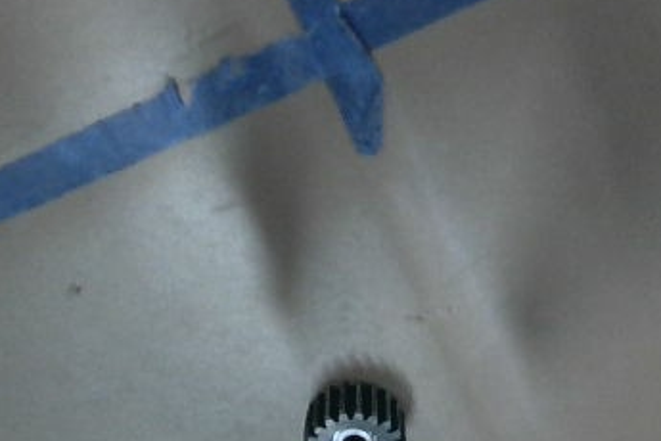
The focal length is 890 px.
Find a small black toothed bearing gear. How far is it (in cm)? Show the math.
Position in the image: (357, 422)
Edges: (305, 436), (405, 436)
Size in the image = 405 − 305 = 100 px
Real size ≈ 2.1 cm
Distance from the camera = focal length × real size / size in the image = 890 × 2.1 / 100 = 18.7 cm
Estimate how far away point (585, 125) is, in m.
0.164
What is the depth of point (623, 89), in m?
0.161
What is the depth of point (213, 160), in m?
0.171
